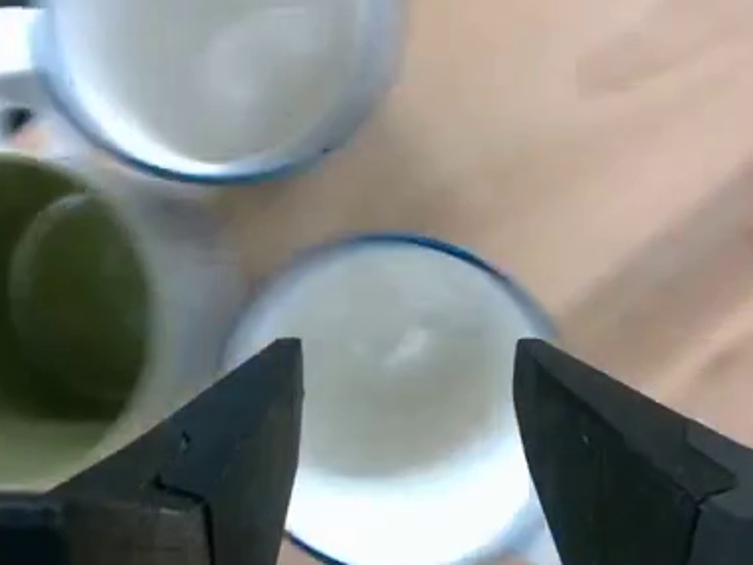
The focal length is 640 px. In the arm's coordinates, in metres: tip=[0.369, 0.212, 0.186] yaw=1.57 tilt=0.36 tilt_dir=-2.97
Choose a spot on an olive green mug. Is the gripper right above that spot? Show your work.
Olive green mug: at (0, 320)
Spot straight below the gripper: (410, 306)
Gap right in the image ≈ -0.154 m
Gap up in the image ≈ -0.003 m
Image right, in the arm's axes = (cos(yaw), sin(yaw)) = (cos(1.57), sin(1.57)) = (0.001, 1.000)
Image up, in the arm's axes = (-sin(yaw), cos(yaw)) = (-1.000, 0.001)
Move = gap right × image right + gap up × image up = -0.154 × (0.001, 1.000) + (-0.003) × (-1.000, 0.001) = (0.003, -0.154) m
Target = tip + move = (0.369, 0.212) + (0.003, -0.154) = (0.372, 0.058) m
Distance to move = √(0.003² + (-0.154)²) = 0.154 m
Lined up (within 0.02 m)? 0.154 ≥ 0.02, so no
